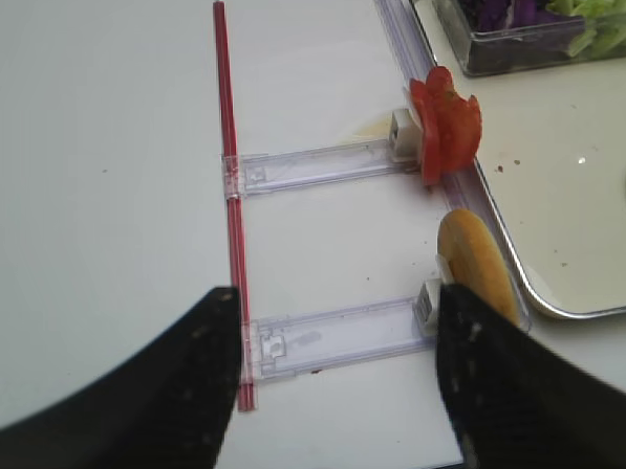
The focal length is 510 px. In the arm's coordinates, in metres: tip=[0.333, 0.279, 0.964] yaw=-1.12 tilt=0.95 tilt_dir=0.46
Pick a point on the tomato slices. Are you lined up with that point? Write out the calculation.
Tomato slices: pixel (446, 128)
Spot straight below the gripper: (343, 451)
Gap right in the image ~ 0.078 m
Gap up in the image ~ 0.200 m
Image right, in the arm's axes = (cos(yaw), sin(yaw)) = (cos(-1.12), sin(-1.12)) = (0.436, -0.900)
Image up, in the arm's axes = (-sin(yaw), cos(yaw)) = (0.900, 0.436)
Move = gap right * image right + gap up * image up = 0.078 * (0.436, -0.900) + 0.200 * (0.900, 0.436) = (0.214, 0.017) m
New position = tip + move = (0.333, 0.279) + (0.214, 0.017) = (0.547, 0.296) m
Length of the move = sqrt(0.214**2 + 0.017**2) = 0.215 m
Lined up (within 0.02 m)? 0.215 >= 0.02, so no
